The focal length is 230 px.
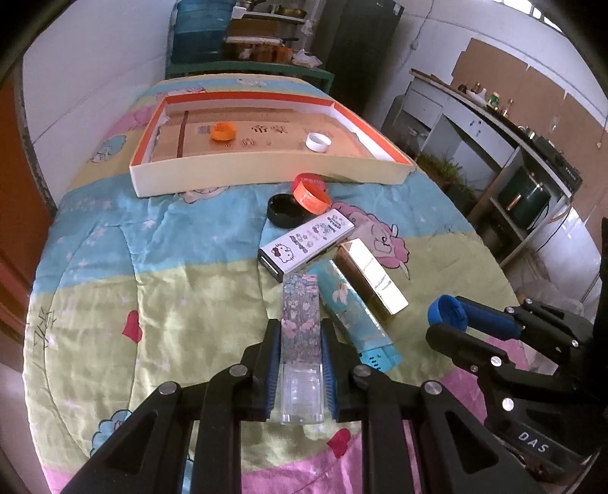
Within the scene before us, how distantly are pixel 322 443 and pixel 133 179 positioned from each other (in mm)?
222

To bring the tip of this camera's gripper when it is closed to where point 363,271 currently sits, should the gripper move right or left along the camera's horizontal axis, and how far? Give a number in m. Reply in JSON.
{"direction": "right", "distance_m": 0.041}

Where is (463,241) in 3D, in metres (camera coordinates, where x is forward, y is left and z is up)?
(0.237, -0.201, 0.030)

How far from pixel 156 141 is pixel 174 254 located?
0.566 feet

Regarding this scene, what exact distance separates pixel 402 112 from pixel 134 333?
1.753 meters

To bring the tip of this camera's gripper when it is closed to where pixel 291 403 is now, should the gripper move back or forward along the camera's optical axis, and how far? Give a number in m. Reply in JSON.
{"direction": "back", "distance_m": 0.036}

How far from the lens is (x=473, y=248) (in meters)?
0.235

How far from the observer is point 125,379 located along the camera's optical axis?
8.8cm

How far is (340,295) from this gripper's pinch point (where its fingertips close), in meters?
0.031

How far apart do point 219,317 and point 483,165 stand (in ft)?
5.461

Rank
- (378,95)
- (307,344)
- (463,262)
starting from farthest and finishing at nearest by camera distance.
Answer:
1. (378,95)
2. (463,262)
3. (307,344)

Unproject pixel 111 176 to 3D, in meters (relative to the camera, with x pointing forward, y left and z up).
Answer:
(0.167, 0.195, 0.092)

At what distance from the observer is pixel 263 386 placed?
74 millimetres

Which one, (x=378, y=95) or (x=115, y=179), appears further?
(x=378, y=95)

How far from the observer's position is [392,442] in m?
0.046

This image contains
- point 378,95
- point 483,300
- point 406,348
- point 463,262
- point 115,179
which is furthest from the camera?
point 378,95

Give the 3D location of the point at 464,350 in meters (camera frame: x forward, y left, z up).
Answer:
(0.099, -0.090, -0.046)

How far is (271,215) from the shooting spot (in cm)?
17.0

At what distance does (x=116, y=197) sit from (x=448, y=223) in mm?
366

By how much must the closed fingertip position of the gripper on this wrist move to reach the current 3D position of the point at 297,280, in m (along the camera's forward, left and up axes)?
(0.000, 0.002, 0.027)

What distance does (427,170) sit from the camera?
46.65 inches

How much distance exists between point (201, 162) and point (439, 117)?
1450 mm

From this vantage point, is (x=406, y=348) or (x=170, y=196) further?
(x=170, y=196)

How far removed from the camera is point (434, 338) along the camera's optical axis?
0.118 meters

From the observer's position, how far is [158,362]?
0.099 meters

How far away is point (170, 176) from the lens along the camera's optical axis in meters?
0.156

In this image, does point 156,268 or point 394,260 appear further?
point 394,260
